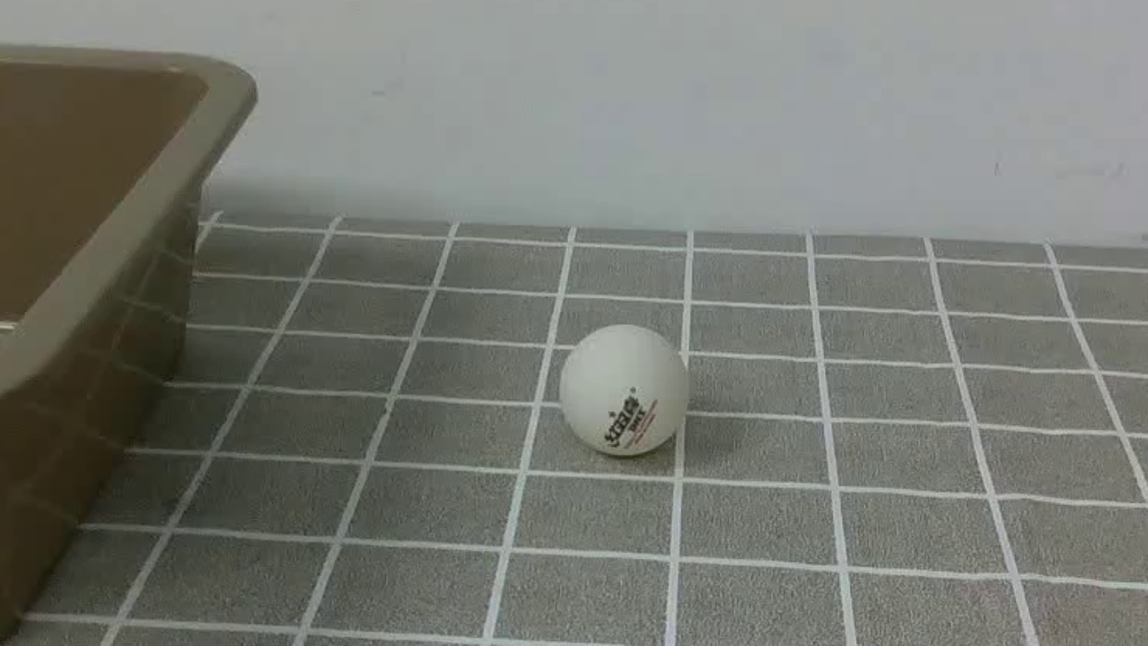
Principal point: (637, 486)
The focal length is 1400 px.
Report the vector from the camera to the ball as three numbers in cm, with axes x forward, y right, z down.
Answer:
(43.8, -0.4, -3.1)
